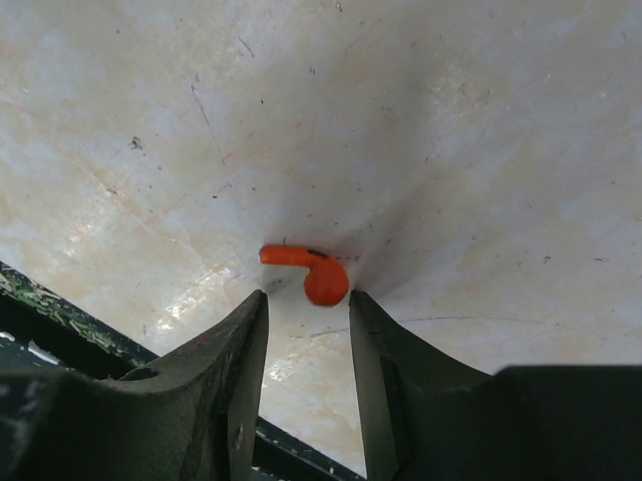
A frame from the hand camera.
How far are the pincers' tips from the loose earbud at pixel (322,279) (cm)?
1.4 cm
